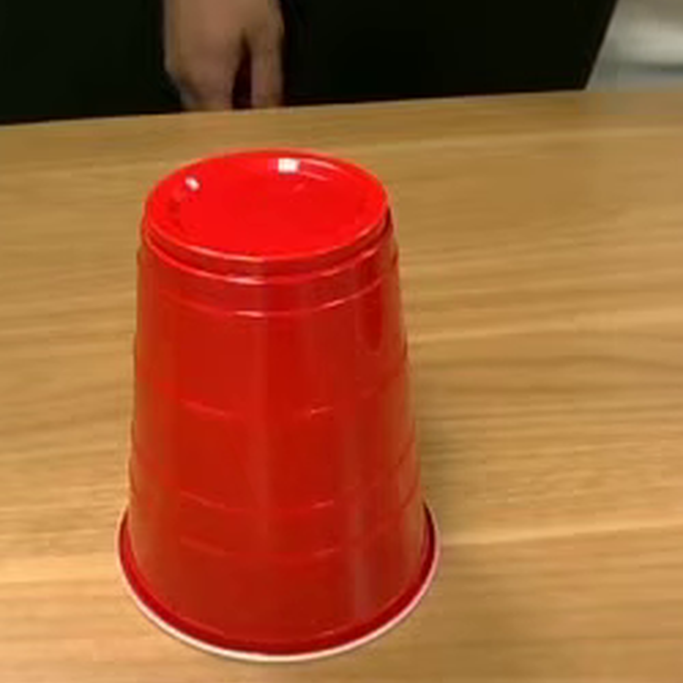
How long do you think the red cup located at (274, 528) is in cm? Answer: 13.3 centimetres
